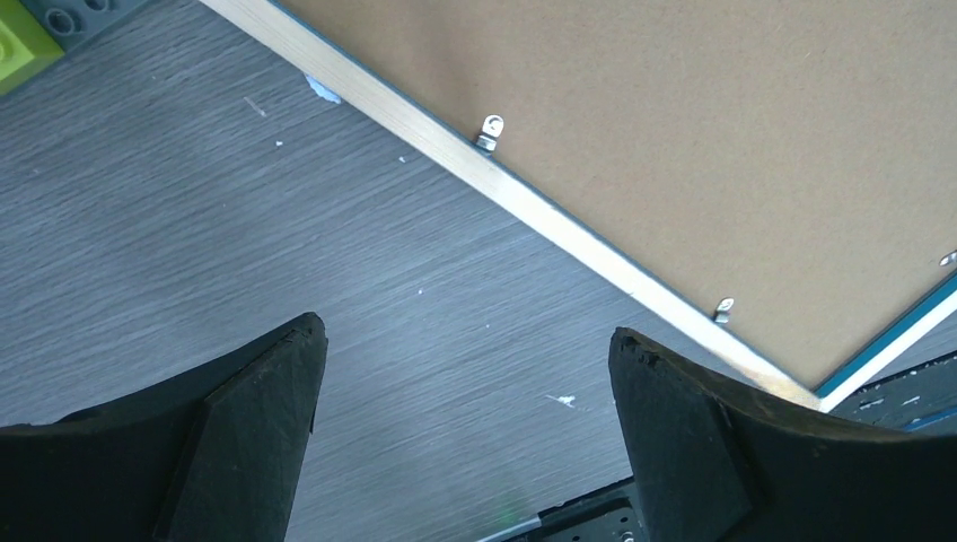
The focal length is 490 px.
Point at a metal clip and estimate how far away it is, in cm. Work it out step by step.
Pixel: (493, 124)
Edges: (483, 149), (497, 116)
Size in the image = sqrt((497 - 483)^2 + (149 - 116)^2) = 36 px
Actual size: about 1.6 cm
Depth = focal length * actual size / size in the image = 490 * 1.6 / 36 = 21.8 cm
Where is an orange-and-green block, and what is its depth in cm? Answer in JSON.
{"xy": [31, 50], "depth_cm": 17.1}
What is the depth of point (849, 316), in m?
0.313
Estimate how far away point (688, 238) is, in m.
0.270
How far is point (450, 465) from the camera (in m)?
0.335
